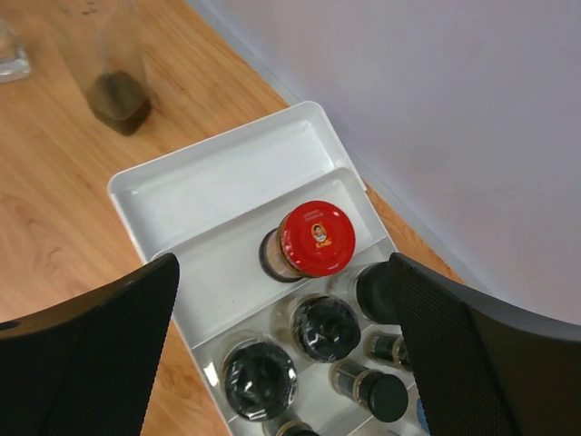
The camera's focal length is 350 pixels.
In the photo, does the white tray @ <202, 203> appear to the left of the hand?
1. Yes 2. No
1

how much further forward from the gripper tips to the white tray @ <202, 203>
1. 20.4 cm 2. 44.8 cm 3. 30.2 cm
1

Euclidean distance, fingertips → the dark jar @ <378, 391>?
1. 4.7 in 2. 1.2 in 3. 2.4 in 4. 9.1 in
4

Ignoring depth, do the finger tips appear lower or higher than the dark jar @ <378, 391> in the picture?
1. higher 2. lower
1

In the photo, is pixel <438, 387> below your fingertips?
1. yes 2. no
1

